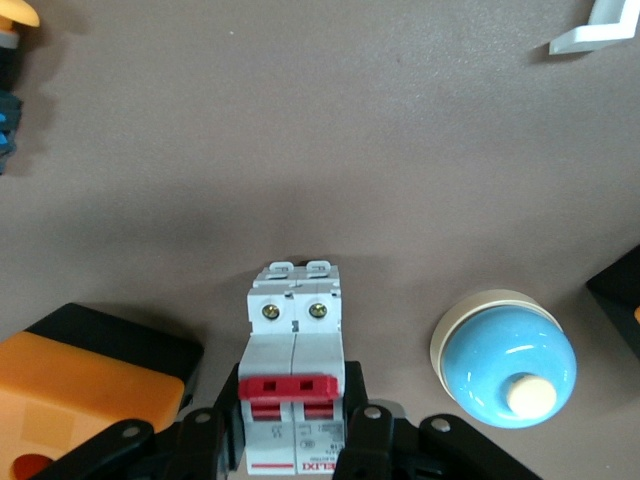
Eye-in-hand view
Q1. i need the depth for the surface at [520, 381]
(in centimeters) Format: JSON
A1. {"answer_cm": 15.9}

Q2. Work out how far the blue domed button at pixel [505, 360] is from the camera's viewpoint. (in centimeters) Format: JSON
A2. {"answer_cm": 16.1}

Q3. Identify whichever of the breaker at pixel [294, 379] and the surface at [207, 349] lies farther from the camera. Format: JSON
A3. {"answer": "surface at [207, 349]"}

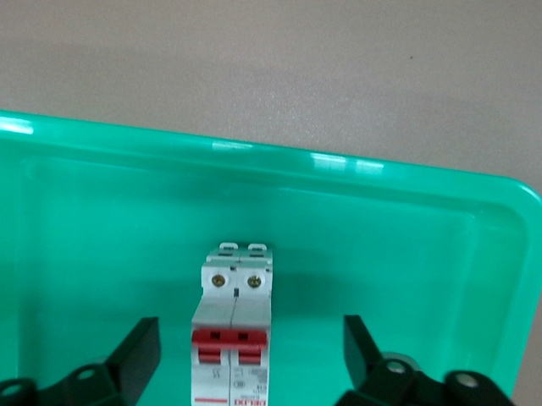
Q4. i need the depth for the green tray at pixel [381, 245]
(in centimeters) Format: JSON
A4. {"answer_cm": 20.4}

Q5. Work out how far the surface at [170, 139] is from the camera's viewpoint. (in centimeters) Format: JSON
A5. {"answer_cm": 16.3}

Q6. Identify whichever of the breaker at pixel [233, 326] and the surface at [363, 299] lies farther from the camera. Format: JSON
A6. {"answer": "surface at [363, 299]"}

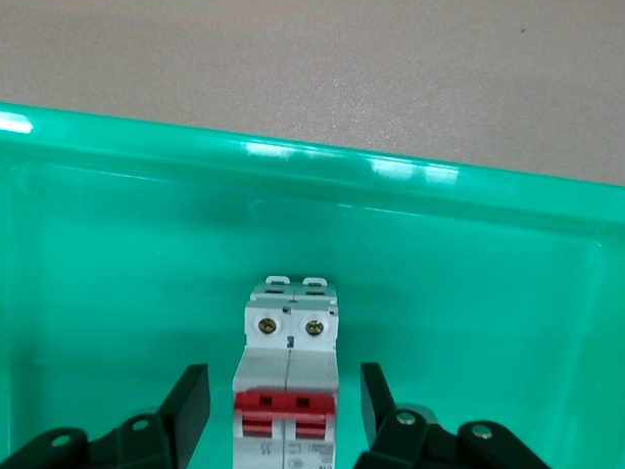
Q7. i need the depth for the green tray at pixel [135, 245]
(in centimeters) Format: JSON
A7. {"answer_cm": 18.7}

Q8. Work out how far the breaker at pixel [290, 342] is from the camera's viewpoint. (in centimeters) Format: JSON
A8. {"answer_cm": 14.7}

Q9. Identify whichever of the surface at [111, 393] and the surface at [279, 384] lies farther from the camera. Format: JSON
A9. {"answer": "surface at [111, 393]"}

